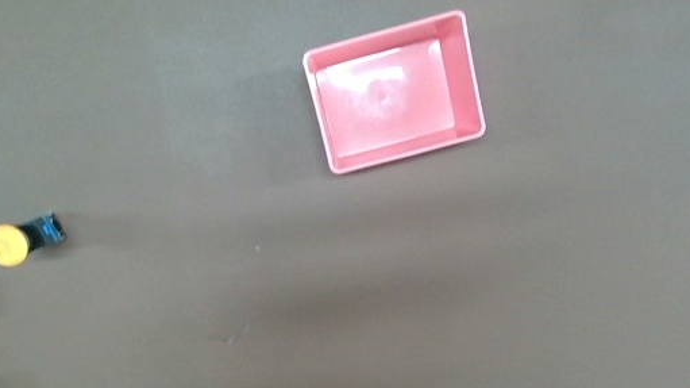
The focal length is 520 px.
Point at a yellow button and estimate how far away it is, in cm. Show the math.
Pixel: (8, 246)
Endpoints: (7, 225), (7, 265)
Apparent span = 265 - 225 = 40 px
Physical span: about 3.9 cm
Depth = focal length * physical span / apparent span = 520 * 3.9 / 40 = 50.7 cm
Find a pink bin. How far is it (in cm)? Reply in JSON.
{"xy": [394, 89], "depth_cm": 52.4}
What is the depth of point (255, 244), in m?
0.563
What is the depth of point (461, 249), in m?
0.565
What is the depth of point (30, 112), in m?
0.530
